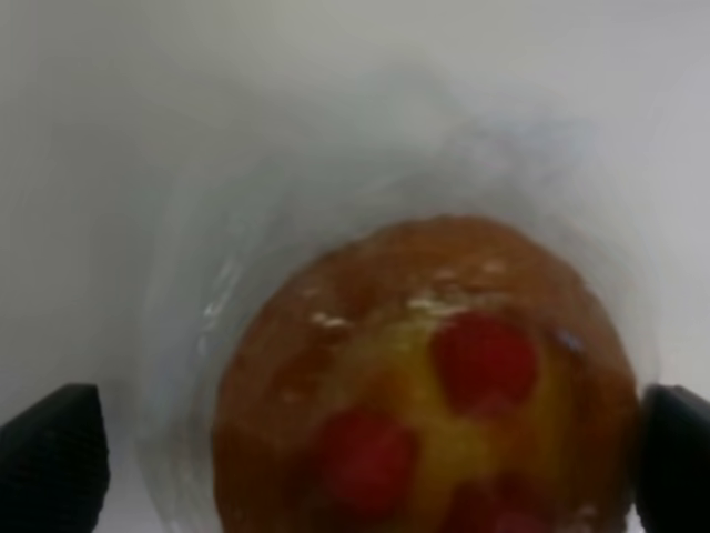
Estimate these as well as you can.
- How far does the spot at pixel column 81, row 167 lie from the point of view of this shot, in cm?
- Approximately 12.2cm.
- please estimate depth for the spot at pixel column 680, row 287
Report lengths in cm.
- Approximately 13.1cm.
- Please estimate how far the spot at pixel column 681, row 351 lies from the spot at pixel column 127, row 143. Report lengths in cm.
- Approximately 11.3cm.
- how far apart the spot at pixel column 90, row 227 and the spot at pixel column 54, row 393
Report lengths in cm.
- Approximately 3.0cm.
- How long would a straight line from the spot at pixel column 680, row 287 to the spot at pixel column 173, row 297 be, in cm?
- Approximately 9.8cm.
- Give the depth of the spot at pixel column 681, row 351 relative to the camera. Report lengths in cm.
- Approximately 13.2cm.
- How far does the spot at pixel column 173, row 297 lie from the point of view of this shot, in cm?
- Approximately 12.6cm.
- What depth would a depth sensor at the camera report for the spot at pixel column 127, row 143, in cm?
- Approximately 12.3cm.
